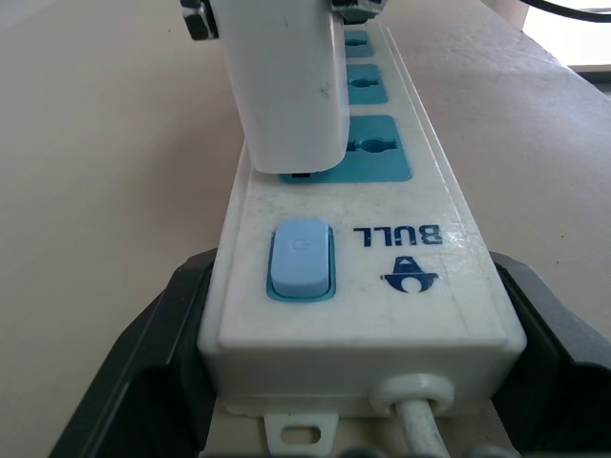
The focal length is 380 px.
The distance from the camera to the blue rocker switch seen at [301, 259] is 2.9 in.
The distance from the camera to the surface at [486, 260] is 2.9 in.
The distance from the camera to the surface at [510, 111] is 7.3 in.
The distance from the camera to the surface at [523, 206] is 5.3 in.
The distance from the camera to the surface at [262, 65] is 2.9 in.
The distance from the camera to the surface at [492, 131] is 6.7 in.
